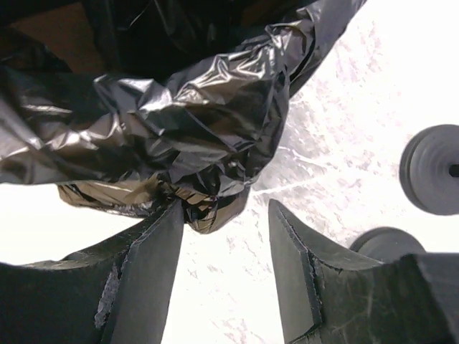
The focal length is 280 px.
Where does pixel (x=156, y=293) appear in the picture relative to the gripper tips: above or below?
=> below
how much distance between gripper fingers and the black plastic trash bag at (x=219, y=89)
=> approx. 75 millimetres
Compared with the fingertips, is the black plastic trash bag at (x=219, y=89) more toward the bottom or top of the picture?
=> top
